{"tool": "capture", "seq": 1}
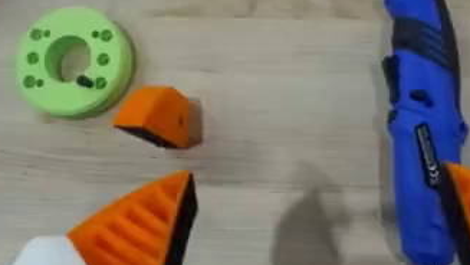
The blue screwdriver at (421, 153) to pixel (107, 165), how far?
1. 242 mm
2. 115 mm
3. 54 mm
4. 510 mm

1.

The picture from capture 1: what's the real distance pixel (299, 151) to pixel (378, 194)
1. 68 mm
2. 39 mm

1.

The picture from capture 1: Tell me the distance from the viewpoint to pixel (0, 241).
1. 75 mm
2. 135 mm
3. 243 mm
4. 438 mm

4.

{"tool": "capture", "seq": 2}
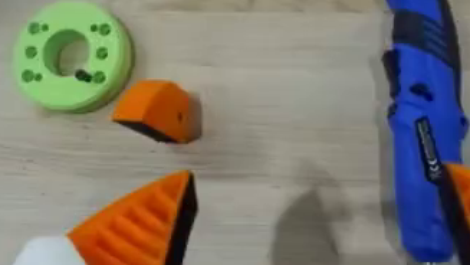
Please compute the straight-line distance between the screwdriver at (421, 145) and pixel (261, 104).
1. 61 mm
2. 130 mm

2.

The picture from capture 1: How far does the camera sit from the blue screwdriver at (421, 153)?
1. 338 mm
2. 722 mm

1.

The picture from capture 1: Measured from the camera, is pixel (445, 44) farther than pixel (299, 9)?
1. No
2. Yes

1.

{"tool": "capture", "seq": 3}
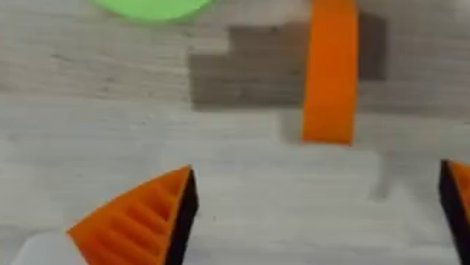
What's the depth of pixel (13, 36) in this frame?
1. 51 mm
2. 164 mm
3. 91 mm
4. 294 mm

4.

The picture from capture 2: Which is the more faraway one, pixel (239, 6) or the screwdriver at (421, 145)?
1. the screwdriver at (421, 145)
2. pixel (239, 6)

2.

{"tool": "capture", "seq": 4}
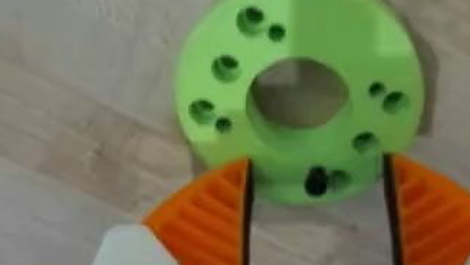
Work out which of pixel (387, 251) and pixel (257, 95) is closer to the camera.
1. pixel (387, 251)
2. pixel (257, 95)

2.

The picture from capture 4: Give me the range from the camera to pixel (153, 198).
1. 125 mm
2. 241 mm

2.

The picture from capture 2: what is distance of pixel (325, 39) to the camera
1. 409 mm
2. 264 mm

1.

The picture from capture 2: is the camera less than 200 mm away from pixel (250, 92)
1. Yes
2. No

2.

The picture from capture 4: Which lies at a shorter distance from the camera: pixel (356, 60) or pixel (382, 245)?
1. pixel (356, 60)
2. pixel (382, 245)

1.

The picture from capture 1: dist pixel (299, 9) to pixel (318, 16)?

16 mm

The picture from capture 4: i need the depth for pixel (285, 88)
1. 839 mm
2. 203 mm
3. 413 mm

2.

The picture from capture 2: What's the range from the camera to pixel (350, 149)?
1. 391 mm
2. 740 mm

1.

